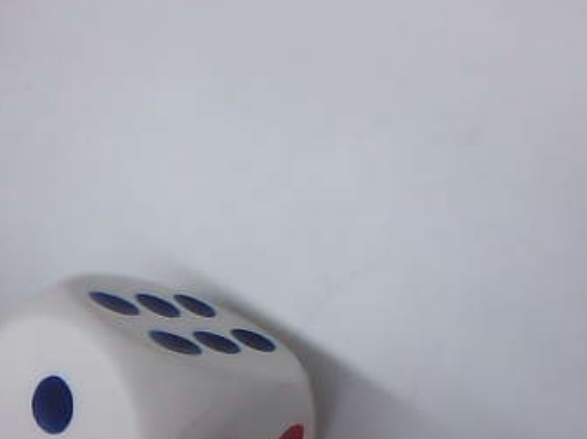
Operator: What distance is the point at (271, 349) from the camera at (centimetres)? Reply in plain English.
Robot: Depth: 25.1 centimetres.
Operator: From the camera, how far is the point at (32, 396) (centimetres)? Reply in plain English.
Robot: Its depth is about 21.5 centimetres.
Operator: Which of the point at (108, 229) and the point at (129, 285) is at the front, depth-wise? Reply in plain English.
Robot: The point at (129, 285) is nearer the lens.
